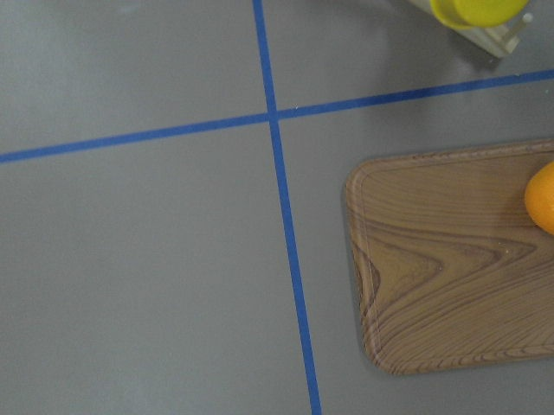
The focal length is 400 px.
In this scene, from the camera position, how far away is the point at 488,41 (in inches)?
16.49

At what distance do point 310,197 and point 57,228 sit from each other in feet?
0.911

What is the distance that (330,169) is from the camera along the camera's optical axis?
1.421 feet

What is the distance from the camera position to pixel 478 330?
40.4 centimetres

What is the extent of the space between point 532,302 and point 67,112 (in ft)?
1.748

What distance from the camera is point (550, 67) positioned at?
0.433 metres

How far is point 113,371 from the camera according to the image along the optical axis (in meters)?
0.428

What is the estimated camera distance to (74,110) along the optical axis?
446 mm

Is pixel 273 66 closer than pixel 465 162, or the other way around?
pixel 465 162

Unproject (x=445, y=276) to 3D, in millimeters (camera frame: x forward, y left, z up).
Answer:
(409, -171, -68)

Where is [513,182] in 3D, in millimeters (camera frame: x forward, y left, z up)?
(413, -244, 27)

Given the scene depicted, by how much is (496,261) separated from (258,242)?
245 millimetres

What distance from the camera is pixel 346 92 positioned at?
438mm

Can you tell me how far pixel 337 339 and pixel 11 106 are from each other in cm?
44.0

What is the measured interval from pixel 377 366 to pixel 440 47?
1.136 feet

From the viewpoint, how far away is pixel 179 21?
44.8 cm

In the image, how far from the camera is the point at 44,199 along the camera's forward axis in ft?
1.446

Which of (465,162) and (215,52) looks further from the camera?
(215,52)

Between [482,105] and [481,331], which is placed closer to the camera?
[481,331]

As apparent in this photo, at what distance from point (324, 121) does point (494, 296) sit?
252mm

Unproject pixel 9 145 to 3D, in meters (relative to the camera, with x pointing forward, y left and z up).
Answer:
(0.446, 0.297, 0.071)
